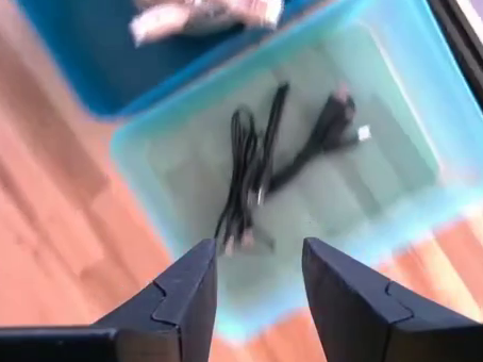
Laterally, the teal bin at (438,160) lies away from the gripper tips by 7 in to the right.
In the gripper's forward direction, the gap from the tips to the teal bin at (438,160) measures 8 in.
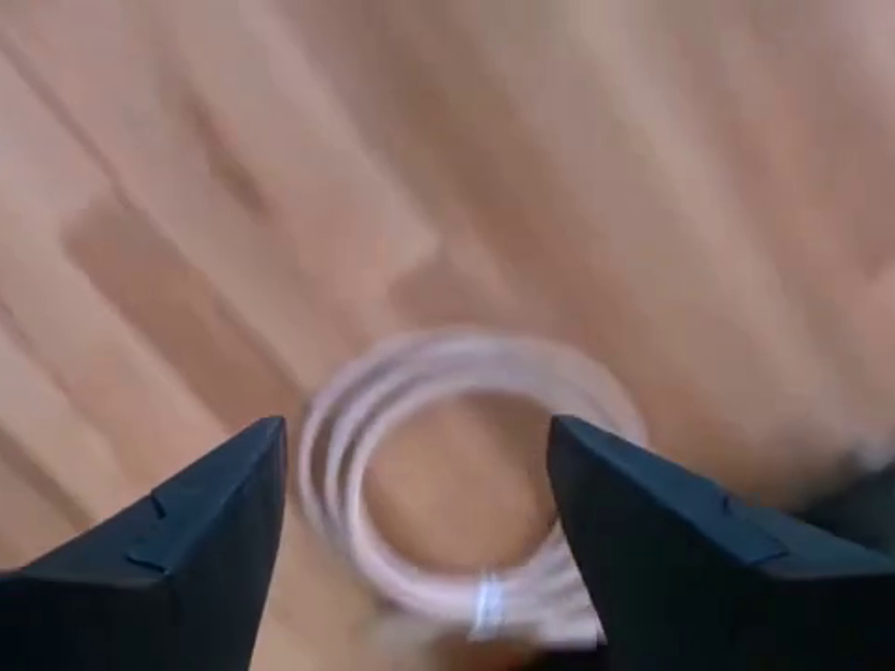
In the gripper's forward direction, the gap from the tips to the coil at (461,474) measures 6 in.
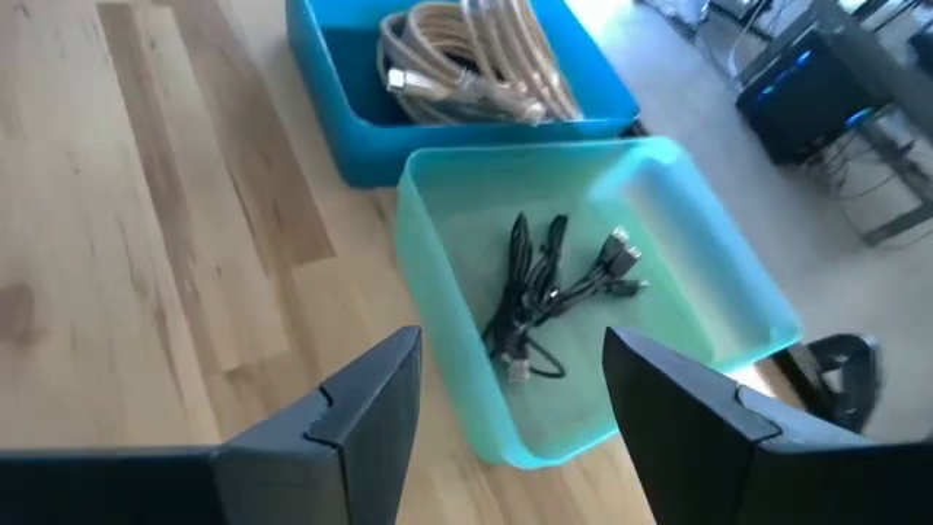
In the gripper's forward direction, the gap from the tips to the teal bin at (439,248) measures 6 in.
